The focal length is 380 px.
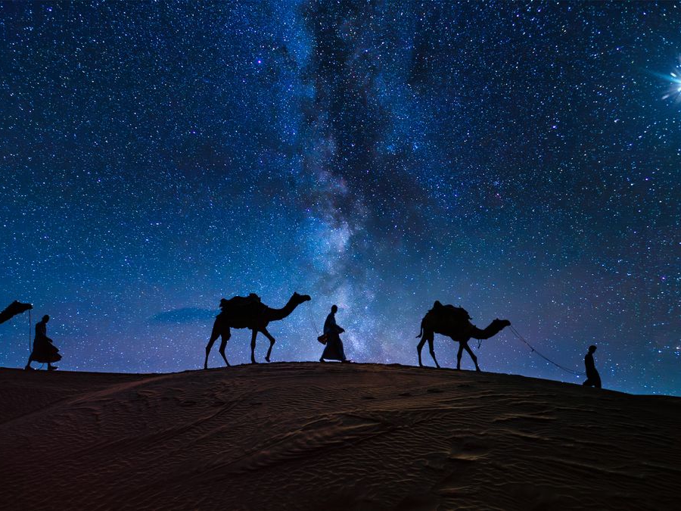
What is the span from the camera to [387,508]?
2604 mm

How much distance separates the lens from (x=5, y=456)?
4.49m

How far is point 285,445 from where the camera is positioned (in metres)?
3.85

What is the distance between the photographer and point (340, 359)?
15.1m

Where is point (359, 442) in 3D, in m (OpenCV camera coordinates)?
(0.18, 1.89, 3.77)

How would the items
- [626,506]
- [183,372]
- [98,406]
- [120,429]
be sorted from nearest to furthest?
[626,506] < [120,429] < [98,406] < [183,372]

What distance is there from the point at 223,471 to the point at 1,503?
206 cm

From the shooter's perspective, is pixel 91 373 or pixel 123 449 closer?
pixel 123 449

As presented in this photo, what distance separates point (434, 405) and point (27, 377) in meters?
10.8

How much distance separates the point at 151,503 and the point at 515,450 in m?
3.21

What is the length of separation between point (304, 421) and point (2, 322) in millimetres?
15378

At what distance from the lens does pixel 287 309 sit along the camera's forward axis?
14717mm

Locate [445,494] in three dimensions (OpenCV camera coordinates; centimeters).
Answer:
(74, 173, 273)

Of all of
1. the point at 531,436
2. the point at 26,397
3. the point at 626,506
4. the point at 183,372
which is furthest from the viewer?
the point at 183,372

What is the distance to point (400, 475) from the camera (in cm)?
309

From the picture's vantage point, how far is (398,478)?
303 centimetres

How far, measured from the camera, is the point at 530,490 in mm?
2768

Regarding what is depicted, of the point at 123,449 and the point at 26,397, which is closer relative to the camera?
the point at 123,449

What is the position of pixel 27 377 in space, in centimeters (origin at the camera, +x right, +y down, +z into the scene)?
(-837, 332, 969)

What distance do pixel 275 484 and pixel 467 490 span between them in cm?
154

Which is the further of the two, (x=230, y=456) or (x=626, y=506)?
(x=230, y=456)

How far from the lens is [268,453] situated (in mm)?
3721

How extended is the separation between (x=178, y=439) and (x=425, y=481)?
3122 millimetres
